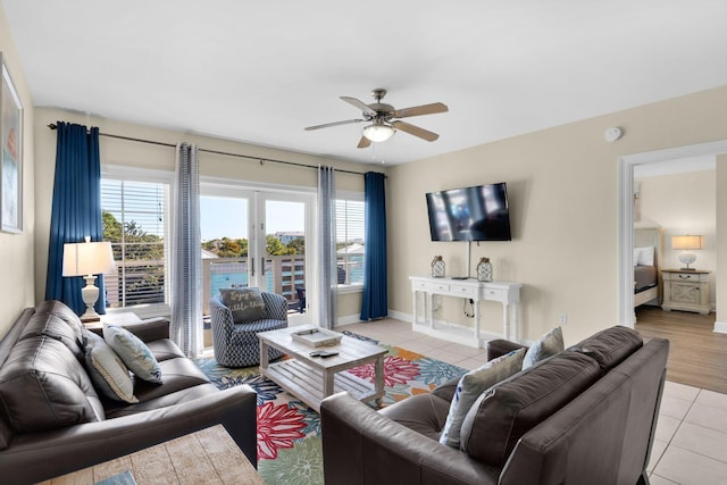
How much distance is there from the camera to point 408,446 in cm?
128

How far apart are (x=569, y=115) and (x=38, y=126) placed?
16.2ft

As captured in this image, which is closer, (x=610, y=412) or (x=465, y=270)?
(x=610, y=412)

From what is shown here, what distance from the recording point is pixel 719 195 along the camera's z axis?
16.6 ft

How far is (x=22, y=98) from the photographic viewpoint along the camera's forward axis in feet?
8.48

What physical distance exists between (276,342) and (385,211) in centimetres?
338

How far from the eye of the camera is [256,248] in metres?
4.73

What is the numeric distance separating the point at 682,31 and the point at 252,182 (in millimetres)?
4100

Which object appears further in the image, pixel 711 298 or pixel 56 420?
pixel 711 298

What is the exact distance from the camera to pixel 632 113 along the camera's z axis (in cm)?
351

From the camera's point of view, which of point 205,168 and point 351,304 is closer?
point 205,168

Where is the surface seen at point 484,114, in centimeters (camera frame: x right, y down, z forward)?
(118, -125, 365)

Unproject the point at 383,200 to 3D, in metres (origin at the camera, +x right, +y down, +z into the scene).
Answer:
(0.32, -0.67, 5.95)

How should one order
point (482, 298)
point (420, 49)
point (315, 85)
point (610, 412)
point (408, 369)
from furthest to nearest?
1. point (482, 298)
2. point (408, 369)
3. point (315, 85)
4. point (420, 49)
5. point (610, 412)

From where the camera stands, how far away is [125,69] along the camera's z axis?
2.68 m

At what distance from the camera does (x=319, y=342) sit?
2984mm

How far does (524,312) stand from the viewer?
441 centimetres

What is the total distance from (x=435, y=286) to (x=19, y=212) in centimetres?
412

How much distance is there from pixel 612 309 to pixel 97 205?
5.06 metres

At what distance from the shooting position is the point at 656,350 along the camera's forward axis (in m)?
1.63

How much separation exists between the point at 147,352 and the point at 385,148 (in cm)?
364

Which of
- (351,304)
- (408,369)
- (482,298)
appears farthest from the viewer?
(351,304)

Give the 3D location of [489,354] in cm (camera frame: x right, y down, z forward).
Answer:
(86, 77, 257)
